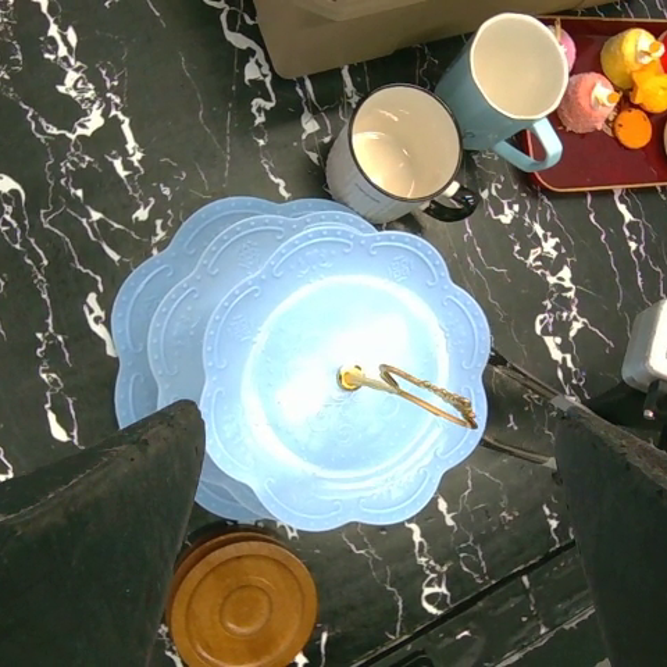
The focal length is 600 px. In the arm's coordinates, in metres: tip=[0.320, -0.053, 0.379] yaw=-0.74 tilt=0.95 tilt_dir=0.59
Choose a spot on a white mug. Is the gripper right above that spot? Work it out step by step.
White mug: at (395, 159)
Going straight down, the gripper lands at: (280, 386)
Error right in the image ≈ 0.099 m
Error up in the image ≈ 0.159 m
Image right, in the arm's axes = (cos(yaw), sin(yaw)) = (cos(-0.74), sin(-0.74)) = (0.738, -0.674)
Image up, in the arm's axes = (-sin(yaw), cos(yaw)) = (0.674, 0.738)
Move = error right × image right + error up × image up = 0.099 × (0.738, -0.674) + 0.159 × (0.674, 0.738) = (0.180, 0.051) m
Goal = tip + move = (0.320, -0.053) + (0.180, 0.051) = (0.500, -0.002) m
Distance to move = √(0.180² + 0.051²) = 0.187 m
Lined up (within 0.02 m)? 0.187 ≥ 0.02, so no
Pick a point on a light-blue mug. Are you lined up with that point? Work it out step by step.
Light-blue mug: at (502, 86)
Going straight down, the gripper lands at: (280, 386)
Error right in the image ≈ 0.179 m
Error up in the image ≈ 0.219 m
Image right, in the arm's axes = (cos(yaw), sin(yaw)) = (cos(-0.74), sin(-0.74)) = (0.738, -0.674)
Image up, in the arm's axes = (-sin(yaw), cos(yaw)) = (0.674, 0.738)
Move = error right × image right + error up × image up = 0.179 × (0.738, -0.674) + 0.219 × (0.674, 0.738) = (0.280, 0.041) m
Goal = tip + move = (0.320, -0.053) + (0.280, 0.041) = (0.600, -0.012) m
Distance to move = √(0.280² + 0.041²) = 0.283 m
Lined up (within 0.02 m)? 0.283 ≥ 0.02, so no
